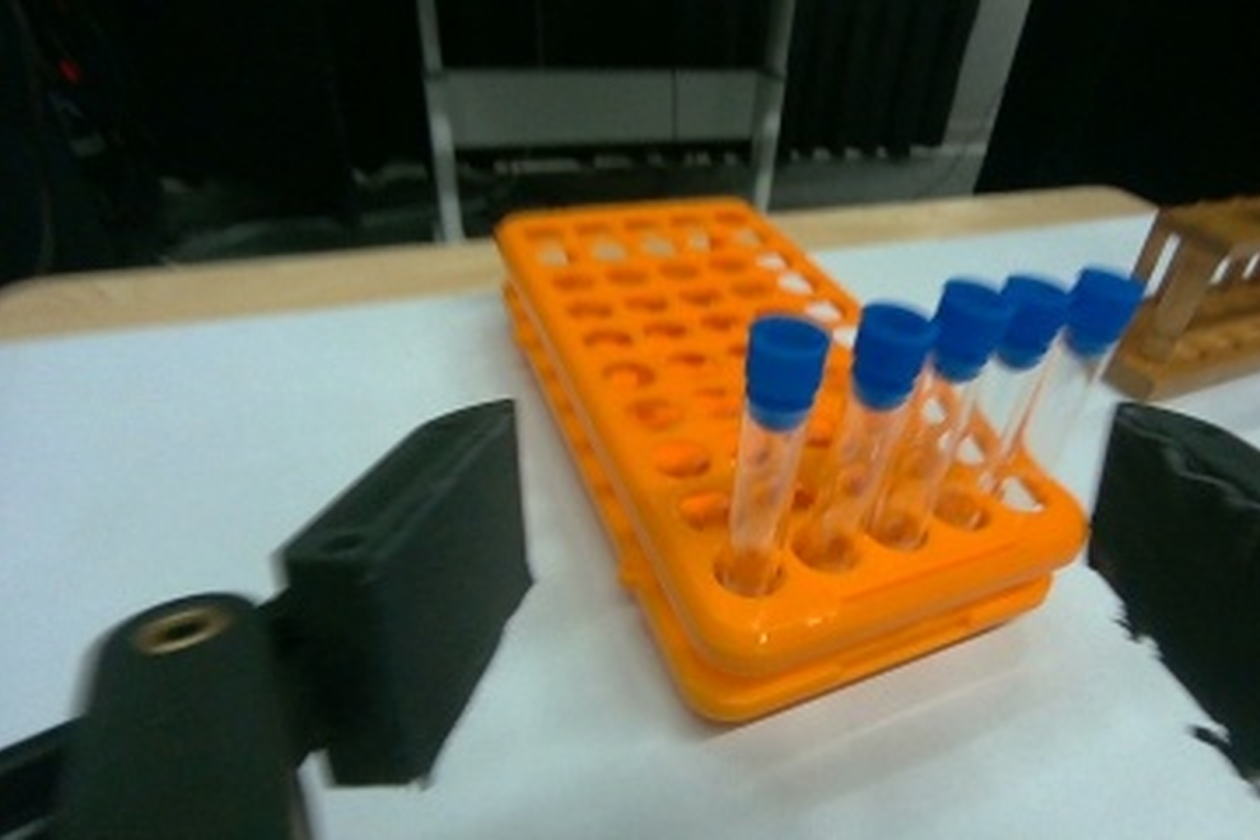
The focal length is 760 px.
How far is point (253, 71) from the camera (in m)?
1.417
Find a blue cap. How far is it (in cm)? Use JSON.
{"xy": [785, 341], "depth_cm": 14.6}
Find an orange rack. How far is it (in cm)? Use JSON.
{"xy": [642, 285], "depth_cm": 30.5}
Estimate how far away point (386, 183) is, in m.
2.010
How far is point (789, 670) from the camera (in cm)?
19.8
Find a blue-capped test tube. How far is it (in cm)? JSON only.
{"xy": [971, 316], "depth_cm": 16.3}
